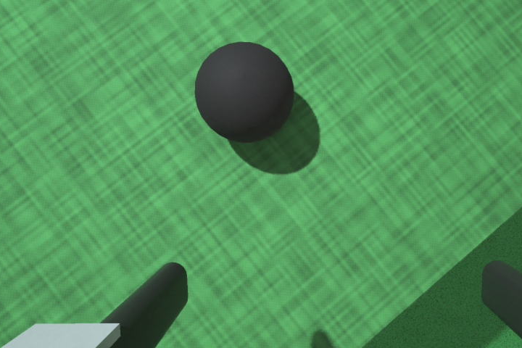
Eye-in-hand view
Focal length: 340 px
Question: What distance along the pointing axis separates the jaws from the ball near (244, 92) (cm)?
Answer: Approx. 8.3cm.

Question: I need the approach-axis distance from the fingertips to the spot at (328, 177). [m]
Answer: The spot at (328, 177) is 0.142m ahead.

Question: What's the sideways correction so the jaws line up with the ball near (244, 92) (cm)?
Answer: Around 4.6cm left.

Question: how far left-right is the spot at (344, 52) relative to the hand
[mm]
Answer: Just about 21mm right.

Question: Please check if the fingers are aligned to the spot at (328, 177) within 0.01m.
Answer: Nope.

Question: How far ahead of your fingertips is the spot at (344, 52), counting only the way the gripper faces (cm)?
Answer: Around 16.2cm forward.

